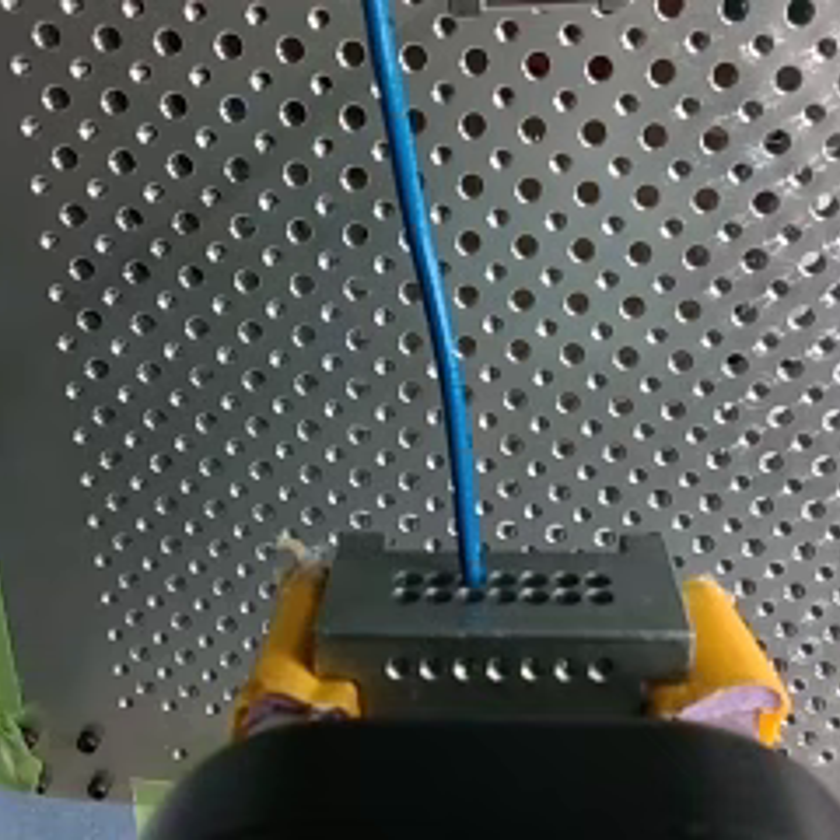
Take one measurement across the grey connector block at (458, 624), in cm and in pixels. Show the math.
Actual size ≈ 4.5 cm
Edge pixels: (313, 624), (687, 624)
Size in the image = 687 - 313 = 374 px
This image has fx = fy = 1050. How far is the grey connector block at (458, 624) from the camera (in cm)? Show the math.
Depth = focal length · actual size / size in the image = 1050 · 4.5 / 374 = 12.6 cm
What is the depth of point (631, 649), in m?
0.125
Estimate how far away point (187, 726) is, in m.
0.493
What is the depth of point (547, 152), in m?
0.354
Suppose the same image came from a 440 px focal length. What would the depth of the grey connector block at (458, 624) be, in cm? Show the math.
Depth = focal length · actual size / size in the image = 440 · 4.5 / 374 = 5.3 cm
